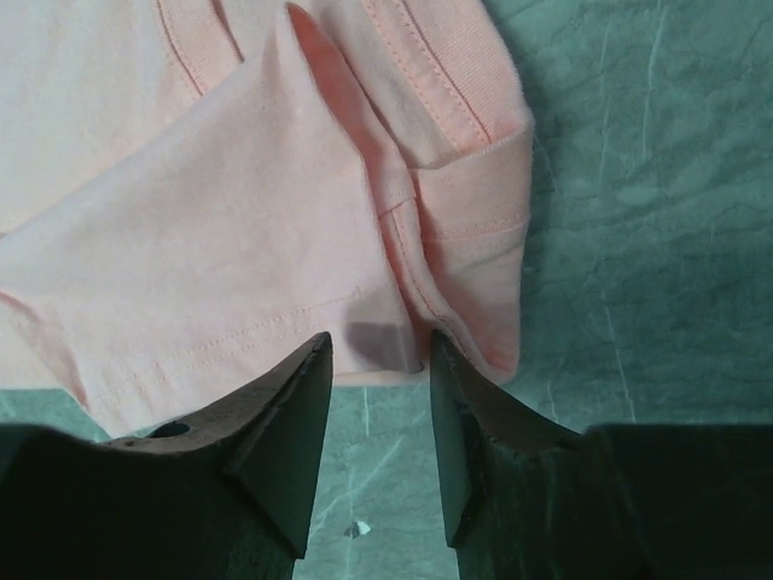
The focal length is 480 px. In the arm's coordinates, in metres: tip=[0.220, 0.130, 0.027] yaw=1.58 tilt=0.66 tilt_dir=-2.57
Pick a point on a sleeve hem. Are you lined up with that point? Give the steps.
Sleeve hem: at (218, 243)
Where the gripper would land, going straight down: (384, 341)
Offset right in the picture ≈ -0.069 m
Offset up in the picture ≈ 0.025 m
Picture right, in the arm's axes = (cos(yaw), sin(yaw)) = (cos(1.58), sin(1.58)) = (-0.009, 1.000)
Picture up, in the arm's axes = (-sin(yaw), cos(yaw)) = (-1.000, -0.009)
Move = offset right × picture right + offset up × picture up = -0.069 × (-0.009, 1.000) + 0.025 × (-1.000, -0.009) = (-0.024, -0.069) m
Goal = tip + move = (0.220, 0.130) + (-0.024, -0.069) = (0.196, 0.061) m
Length of the move = √((-0.024)² + (-0.069)²) = 0.073 m
Lined up (within 0.02 m)? 0.073 ≥ 0.02, so no
